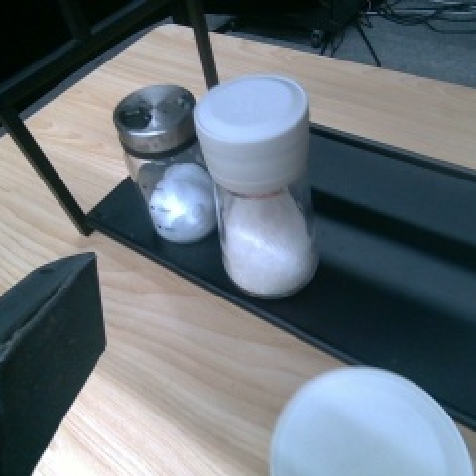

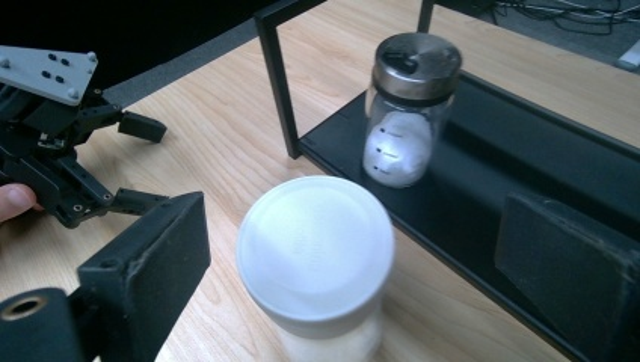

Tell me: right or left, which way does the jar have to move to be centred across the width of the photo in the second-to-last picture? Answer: Right.
